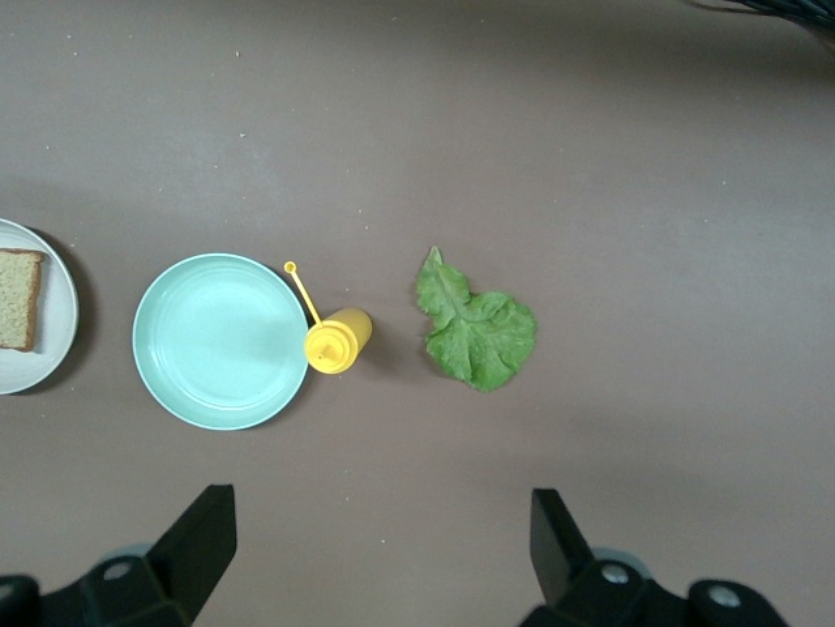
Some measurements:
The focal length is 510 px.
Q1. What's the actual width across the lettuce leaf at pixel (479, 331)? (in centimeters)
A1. It's about 9.9cm across.

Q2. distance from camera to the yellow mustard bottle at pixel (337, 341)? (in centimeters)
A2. Roughly 42.9cm from the viewpoint.

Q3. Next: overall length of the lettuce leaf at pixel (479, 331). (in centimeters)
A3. I make the lettuce leaf at pixel (479, 331) about 14.2cm.

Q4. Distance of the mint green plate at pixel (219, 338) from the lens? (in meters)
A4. 0.575m.

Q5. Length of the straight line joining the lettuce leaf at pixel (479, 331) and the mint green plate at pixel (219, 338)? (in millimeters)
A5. Estimated: 296mm.

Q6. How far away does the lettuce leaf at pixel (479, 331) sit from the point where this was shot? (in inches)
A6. Around 22.4in.

